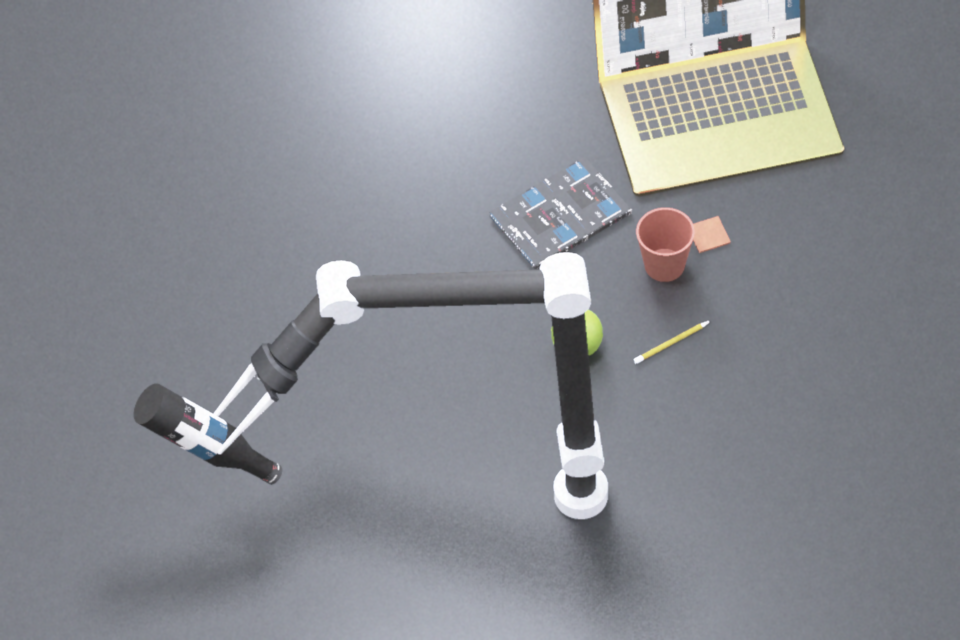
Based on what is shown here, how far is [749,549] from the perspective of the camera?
15.750 feet

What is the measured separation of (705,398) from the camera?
4940 millimetres

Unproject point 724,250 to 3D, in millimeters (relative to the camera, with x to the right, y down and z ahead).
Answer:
(365, -104, 5082)

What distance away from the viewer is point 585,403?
4.609 m

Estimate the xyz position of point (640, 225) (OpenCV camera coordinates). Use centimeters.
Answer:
(23.6, -13.9, 500.9)

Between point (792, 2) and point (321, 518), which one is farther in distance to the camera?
point (792, 2)

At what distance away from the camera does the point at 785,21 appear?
5.245m

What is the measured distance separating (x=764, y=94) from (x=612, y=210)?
1.041 ft

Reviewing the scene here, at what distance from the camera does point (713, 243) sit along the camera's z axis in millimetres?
5084

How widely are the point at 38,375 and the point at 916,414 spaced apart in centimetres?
128.1

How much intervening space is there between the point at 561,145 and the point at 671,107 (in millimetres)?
180

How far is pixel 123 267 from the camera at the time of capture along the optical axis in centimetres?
509.8

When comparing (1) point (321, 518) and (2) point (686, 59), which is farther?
(2) point (686, 59)

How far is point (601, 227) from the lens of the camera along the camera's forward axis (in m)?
5.100

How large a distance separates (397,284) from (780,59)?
3.363ft

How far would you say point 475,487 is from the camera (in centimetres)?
487.0
